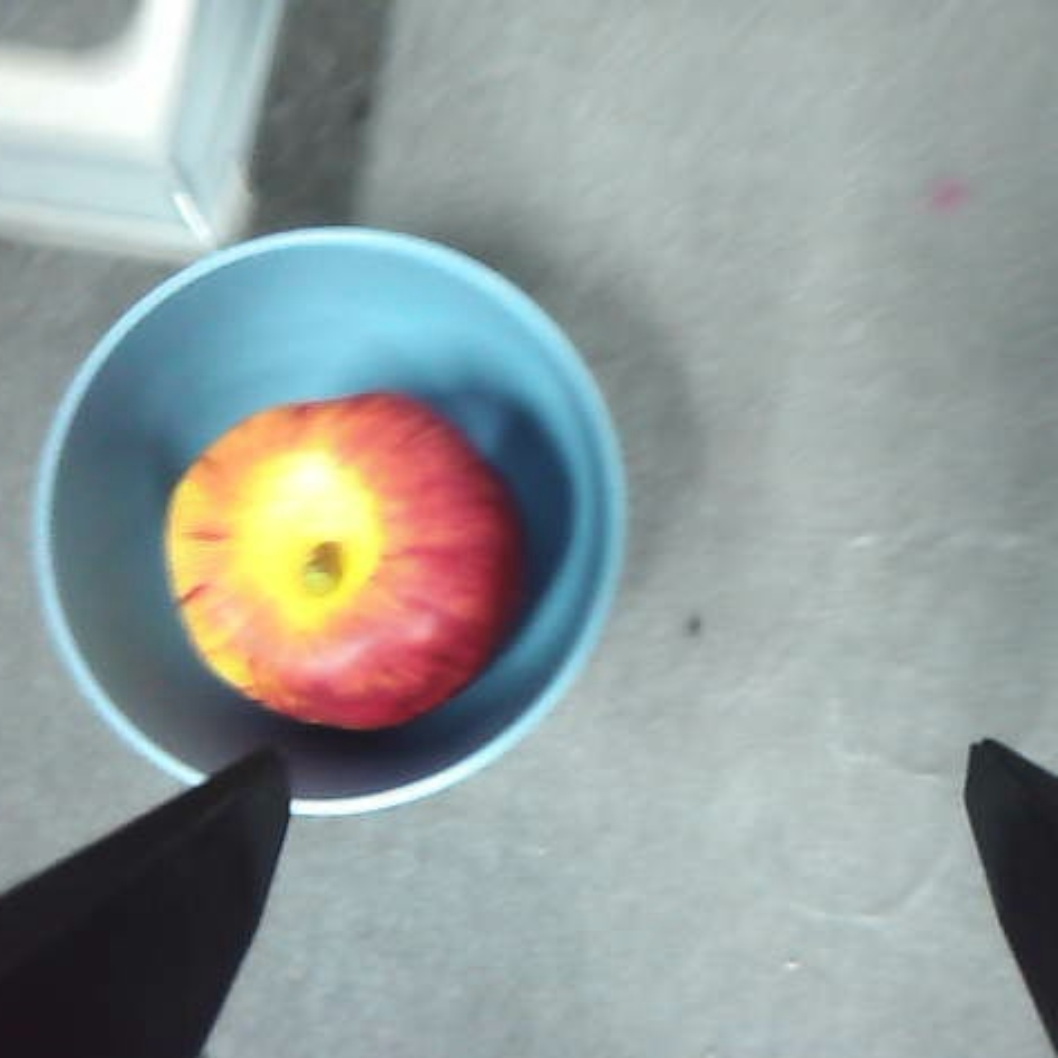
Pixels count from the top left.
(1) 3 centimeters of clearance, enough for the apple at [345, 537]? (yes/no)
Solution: no
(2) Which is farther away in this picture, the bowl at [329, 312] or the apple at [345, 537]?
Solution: the bowl
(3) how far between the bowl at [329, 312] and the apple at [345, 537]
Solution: 6.9 centimeters
